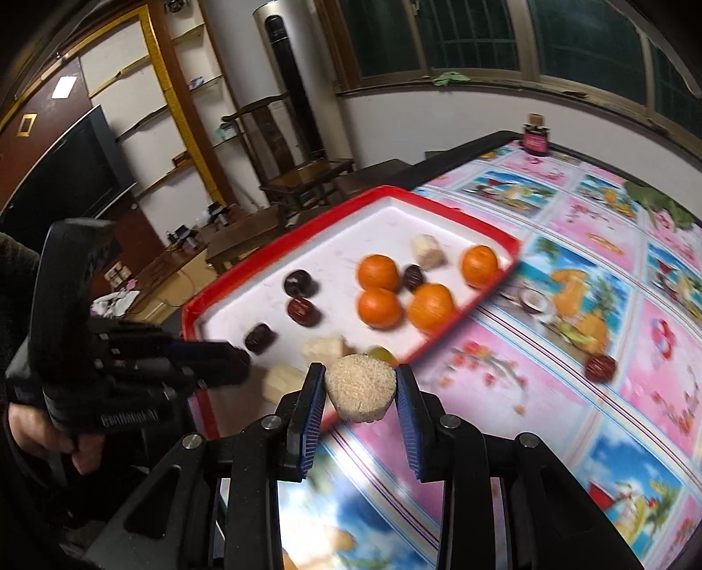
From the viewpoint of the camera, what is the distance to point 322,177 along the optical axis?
1318 millimetres

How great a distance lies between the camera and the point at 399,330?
0.683 ft

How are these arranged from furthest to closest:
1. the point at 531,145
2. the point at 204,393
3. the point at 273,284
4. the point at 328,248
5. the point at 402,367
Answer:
the point at 531,145, the point at 328,248, the point at 273,284, the point at 204,393, the point at 402,367

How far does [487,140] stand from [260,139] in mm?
1355

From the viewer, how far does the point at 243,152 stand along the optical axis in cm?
156.9

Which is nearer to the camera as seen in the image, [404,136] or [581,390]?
[581,390]

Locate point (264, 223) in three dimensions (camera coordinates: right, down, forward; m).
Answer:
(-0.410, -0.344, 1.095)

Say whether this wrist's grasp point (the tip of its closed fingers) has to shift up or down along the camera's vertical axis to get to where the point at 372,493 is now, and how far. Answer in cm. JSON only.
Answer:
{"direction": "down", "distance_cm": 8.0}

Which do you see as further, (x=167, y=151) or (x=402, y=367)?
(x=167, y=151)

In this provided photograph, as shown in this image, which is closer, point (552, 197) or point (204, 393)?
point (204, 393)

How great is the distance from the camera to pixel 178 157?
133.8 centimetres

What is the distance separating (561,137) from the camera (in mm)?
773

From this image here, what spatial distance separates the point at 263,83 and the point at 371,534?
6.925ft

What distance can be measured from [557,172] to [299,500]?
0.571m

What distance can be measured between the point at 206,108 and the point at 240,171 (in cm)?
56.4

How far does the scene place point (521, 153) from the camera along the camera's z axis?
0.421m

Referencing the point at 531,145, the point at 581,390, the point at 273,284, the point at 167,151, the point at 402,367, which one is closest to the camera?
the point at 402,367

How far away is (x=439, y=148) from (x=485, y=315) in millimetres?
1518

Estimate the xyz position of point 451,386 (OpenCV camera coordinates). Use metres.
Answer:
(0.064, 0.058, 0.172)

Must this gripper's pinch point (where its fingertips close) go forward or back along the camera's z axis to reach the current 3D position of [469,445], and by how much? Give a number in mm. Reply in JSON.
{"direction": "back", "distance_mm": 63}

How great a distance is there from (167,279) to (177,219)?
0.543 meters

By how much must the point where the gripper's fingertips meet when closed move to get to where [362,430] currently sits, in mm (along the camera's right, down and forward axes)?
(1, 49, 36)

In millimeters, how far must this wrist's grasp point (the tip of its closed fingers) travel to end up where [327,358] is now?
56

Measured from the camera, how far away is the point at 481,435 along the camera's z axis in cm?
7.0

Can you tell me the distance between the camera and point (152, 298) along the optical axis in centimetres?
129.9

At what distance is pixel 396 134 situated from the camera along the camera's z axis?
4.942 feet

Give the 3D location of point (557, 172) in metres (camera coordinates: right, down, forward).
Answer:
(0.361, -0.235, 0.347)
